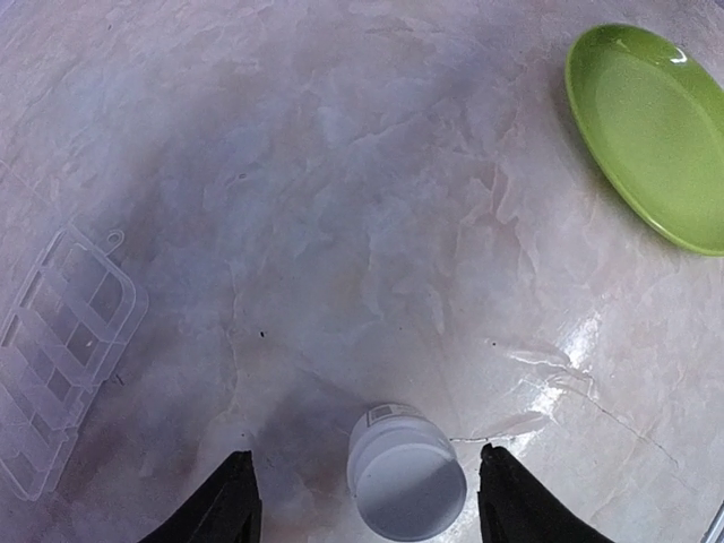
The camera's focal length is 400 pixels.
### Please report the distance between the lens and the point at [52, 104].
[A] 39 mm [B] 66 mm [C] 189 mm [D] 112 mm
C

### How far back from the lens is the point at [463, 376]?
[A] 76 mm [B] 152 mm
B

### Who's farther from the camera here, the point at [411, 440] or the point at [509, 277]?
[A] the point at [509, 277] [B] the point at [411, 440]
A

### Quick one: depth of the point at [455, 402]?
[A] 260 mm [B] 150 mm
B

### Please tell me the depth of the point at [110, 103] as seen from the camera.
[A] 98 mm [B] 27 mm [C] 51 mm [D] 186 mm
D

